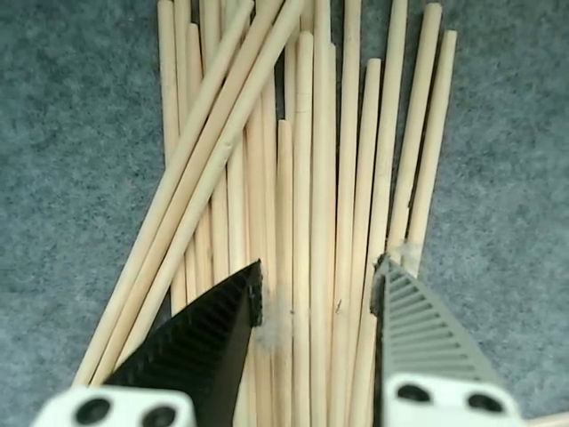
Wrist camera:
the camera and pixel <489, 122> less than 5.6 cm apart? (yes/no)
No
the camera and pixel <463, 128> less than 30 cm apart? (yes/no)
Yes
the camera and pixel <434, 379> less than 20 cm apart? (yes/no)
Yes
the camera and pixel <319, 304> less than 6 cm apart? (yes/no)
No
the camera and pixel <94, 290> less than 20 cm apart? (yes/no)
Yes
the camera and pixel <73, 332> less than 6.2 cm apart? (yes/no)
No
